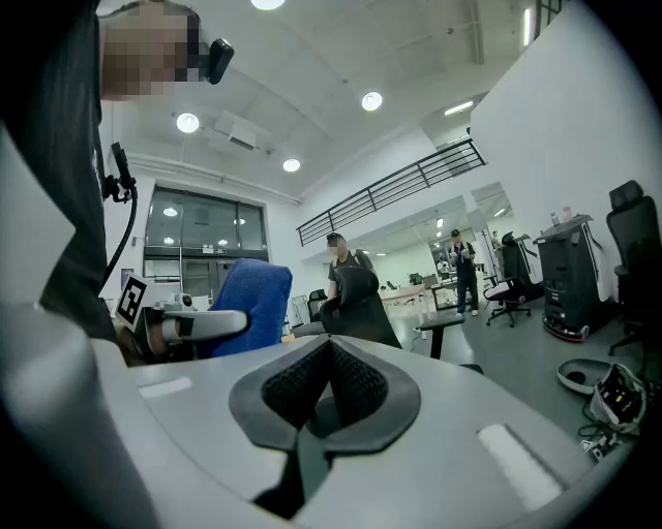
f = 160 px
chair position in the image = (x=357, y=306)
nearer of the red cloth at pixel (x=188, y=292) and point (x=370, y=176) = not in the image
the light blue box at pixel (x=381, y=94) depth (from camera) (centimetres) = no light blue box in view
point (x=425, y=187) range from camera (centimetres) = 333
